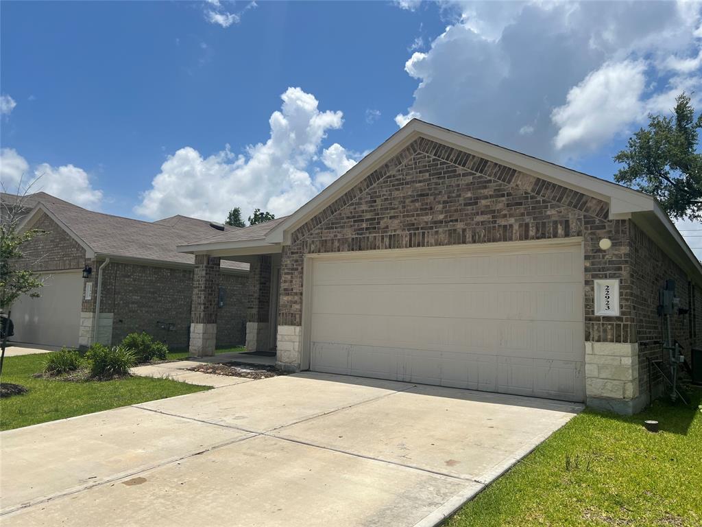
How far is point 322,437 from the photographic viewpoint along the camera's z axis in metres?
6.34

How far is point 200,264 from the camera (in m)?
15.0

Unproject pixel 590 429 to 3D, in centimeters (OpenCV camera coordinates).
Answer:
(321, 223, 663)

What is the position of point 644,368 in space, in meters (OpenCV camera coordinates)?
(5.07, 1.81, 8.53)

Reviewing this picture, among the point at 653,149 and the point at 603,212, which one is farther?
the point at 653,149

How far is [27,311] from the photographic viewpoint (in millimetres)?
19406

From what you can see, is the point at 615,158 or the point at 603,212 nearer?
the point at 603,212

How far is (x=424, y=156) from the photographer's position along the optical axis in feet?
34.3

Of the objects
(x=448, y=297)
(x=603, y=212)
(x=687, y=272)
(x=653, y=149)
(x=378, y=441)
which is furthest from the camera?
(x=653, y=149)

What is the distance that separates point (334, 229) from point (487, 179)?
377 cm

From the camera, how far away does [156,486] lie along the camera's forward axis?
471 cm

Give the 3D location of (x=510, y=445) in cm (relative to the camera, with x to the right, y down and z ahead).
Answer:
(191, 218, 592)

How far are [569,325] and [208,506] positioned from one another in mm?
6659

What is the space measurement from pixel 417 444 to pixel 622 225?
16.2 ft

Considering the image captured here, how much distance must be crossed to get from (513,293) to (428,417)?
3098mm

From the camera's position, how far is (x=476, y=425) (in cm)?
690

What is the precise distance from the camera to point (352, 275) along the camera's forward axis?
452 inches

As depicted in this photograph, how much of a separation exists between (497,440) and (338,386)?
4405mm

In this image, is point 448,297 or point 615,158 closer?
point 448,297

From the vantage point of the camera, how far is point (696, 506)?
4.29 metres

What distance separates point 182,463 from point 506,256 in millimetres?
6588

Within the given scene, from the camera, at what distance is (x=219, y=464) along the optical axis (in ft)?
17.5

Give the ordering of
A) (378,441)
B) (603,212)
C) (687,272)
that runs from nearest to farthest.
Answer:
(378,441) → (603,212) → (687,272)
